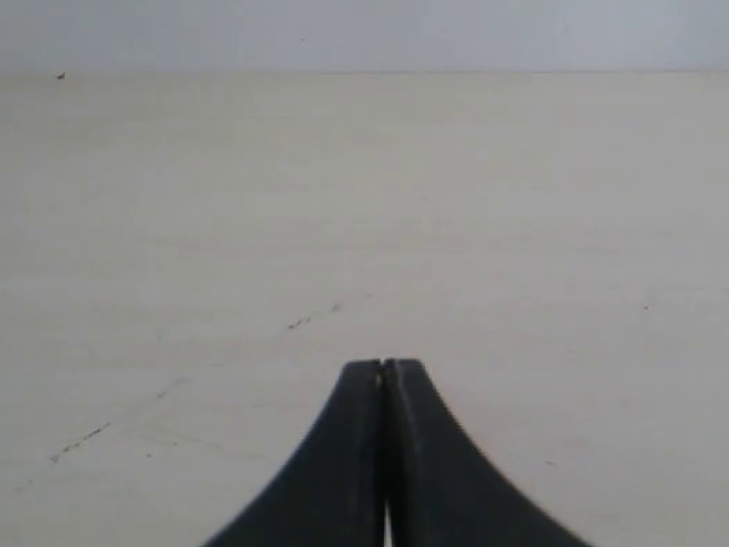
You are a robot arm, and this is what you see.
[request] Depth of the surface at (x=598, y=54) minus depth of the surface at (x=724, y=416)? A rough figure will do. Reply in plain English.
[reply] About 31 centimeters.
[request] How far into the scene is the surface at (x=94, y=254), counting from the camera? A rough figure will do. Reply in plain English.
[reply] 42 centimeters.
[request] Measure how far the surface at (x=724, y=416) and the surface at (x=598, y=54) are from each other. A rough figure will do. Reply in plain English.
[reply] Best guess: 42 centimeters.
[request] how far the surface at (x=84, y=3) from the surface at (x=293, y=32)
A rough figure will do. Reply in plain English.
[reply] Just about 18 centimeters.
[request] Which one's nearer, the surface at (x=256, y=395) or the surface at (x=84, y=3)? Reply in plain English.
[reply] The nearer one is the surface at (x=256, y=395).
